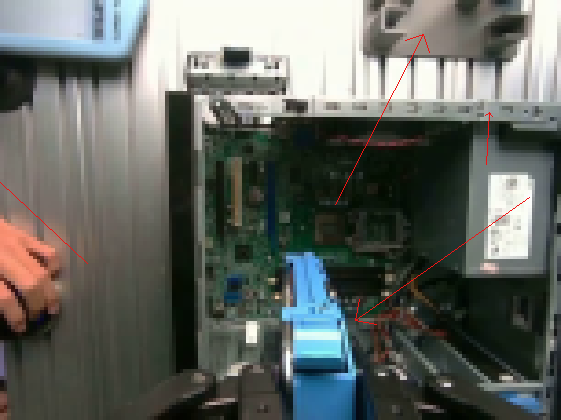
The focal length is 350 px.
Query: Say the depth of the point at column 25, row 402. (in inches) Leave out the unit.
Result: 17.9
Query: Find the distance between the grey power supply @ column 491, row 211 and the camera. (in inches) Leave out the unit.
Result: 12.2
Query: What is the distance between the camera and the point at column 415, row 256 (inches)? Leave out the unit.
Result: 18.3
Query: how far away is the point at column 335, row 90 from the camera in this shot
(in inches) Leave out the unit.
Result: 17.5
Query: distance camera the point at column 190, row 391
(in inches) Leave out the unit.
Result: 3.9
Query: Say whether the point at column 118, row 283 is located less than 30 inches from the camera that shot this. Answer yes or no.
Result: Yes.
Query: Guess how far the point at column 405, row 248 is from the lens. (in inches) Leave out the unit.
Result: 17.0
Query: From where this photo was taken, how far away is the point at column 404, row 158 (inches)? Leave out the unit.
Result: 17.1
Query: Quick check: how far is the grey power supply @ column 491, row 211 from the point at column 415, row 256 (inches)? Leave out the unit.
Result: 6.5
